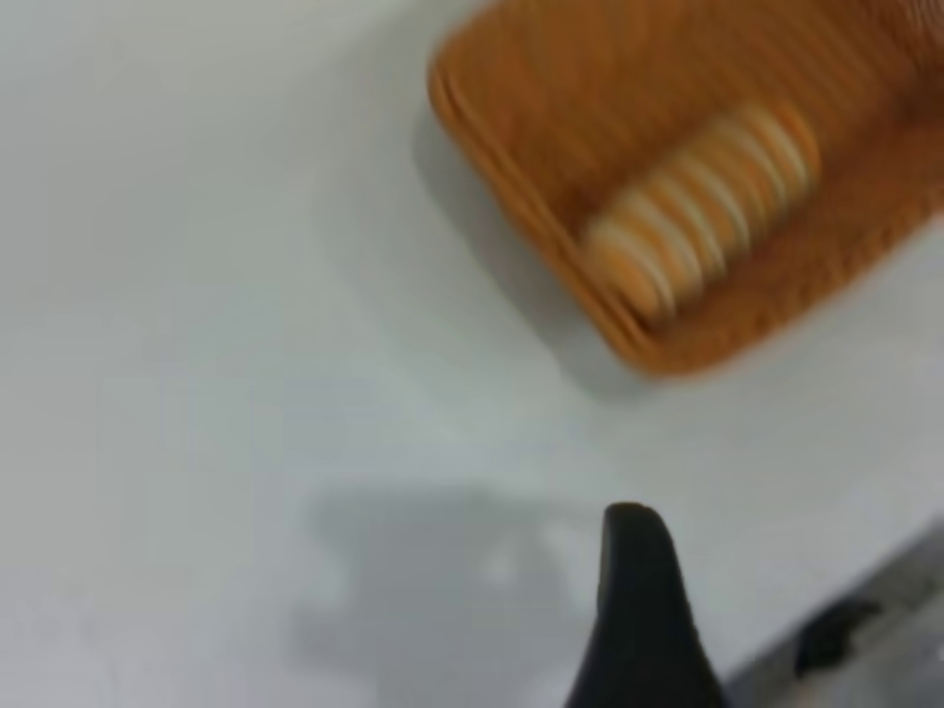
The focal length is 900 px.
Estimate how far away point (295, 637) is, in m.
0.457
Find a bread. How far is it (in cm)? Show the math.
Pixel: (693, 207)
Edge pixels: (664, 156), (744, 251)
Apparent size = √((744 - 664)² + (251 - 156)²) = 124 px
True size ≈ 6.3 cm
Depth = focal length × true size / apparent size = 900 × 6.3 / 124 = 45.7 cm
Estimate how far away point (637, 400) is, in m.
0.483
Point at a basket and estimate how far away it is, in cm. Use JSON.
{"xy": [561, 103], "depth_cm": 49.5}
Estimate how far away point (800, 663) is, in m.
0.469
